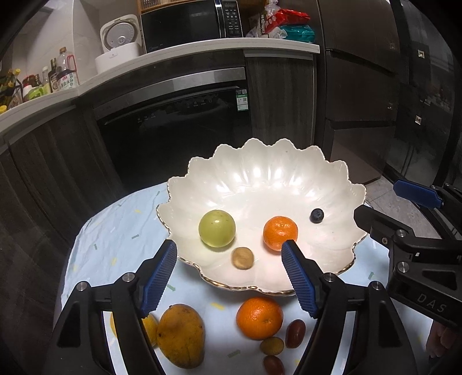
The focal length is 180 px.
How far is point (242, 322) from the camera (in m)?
0.134
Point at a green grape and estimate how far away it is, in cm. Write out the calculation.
Pixel: (217, 226)
Endpoints: (216, 209), (216, 247)
Apparent span = 247 − 209 = 38 px
True span ≈ 4.7 cm
Distance from the camera = focal length × true span / apparent span = 180 × 4.7 / 38 = 22.3 cm
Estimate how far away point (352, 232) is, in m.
0.176
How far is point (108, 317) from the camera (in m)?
0.155
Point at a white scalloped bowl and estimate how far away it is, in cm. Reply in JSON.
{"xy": [257, 181], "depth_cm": 32.6}
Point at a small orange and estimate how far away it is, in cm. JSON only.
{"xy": [259, 318], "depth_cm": 13.3}
